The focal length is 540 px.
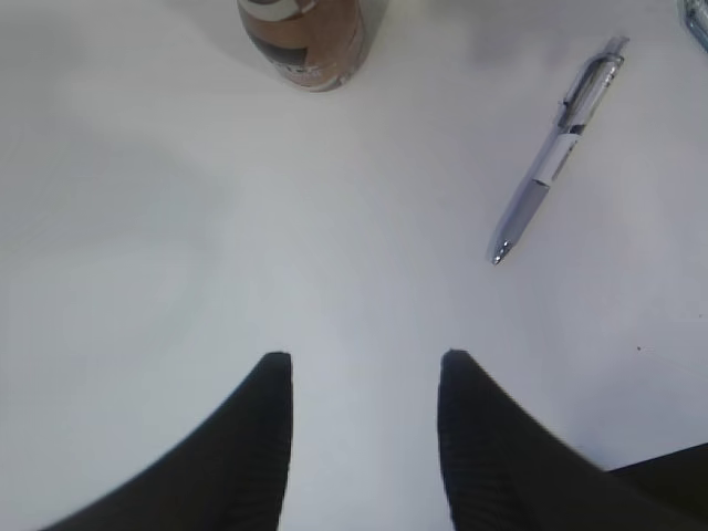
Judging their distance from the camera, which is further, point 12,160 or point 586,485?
point 12,160

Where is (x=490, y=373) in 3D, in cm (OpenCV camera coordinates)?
(8.6, 8.0, 34.6)

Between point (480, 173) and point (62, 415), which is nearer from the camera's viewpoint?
point (480, 173)

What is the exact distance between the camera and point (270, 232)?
13.84 inches

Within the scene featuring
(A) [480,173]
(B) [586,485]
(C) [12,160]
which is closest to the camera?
(B) [586,485]

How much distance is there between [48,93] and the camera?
1.172 ft

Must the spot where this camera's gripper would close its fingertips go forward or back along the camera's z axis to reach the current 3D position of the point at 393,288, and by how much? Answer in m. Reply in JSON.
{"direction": "forward", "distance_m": 0.227}

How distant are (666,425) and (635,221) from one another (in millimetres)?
128

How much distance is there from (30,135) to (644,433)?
0.436 meters

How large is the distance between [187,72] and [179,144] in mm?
45

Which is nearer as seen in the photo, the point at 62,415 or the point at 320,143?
the point at 320,143

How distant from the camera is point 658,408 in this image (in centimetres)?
33.8

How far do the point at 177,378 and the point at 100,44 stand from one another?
0.223m

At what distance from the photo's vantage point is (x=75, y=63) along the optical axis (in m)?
0.354

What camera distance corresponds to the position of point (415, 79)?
33.4 centimetres

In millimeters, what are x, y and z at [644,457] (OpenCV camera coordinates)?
(180, 131, 342)

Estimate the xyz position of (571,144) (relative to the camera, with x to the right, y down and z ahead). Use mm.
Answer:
(127, -60, 321)

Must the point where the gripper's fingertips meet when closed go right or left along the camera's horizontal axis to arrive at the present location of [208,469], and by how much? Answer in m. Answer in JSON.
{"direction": "left", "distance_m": 0.022}

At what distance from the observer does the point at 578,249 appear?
1.097ft

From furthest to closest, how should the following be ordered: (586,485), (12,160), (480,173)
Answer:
(12,160), (480,173), (586,485)

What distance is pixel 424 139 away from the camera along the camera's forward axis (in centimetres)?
33.7

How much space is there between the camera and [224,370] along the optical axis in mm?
363

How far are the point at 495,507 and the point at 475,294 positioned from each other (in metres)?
0.269

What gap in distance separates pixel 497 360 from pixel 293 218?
6.20 inches

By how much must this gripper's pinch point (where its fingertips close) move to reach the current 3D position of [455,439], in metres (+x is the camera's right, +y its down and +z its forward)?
(0.017, 0.005, -0.017)

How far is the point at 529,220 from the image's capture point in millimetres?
329

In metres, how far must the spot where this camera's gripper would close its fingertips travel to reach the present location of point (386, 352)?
0.234
